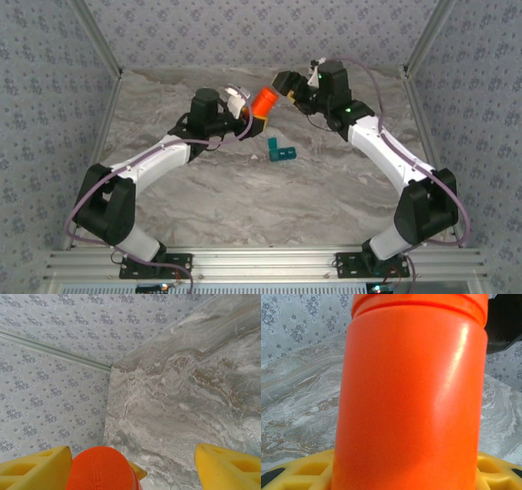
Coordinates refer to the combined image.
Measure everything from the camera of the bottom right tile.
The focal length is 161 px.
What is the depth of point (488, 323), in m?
0.130
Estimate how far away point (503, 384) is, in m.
0.552
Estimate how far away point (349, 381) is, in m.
0.052
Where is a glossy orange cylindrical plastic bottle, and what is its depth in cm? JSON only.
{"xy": [412, 400], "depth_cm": 4.5}
